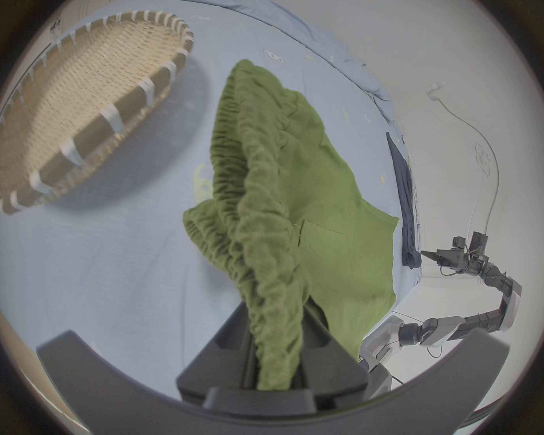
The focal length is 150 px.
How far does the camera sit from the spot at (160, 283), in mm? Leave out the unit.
108

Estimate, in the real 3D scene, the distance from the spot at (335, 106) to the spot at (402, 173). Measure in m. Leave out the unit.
0.536

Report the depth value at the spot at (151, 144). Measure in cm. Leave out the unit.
11.2

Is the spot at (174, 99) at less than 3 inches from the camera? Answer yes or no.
no

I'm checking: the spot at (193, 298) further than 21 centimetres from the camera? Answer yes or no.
no

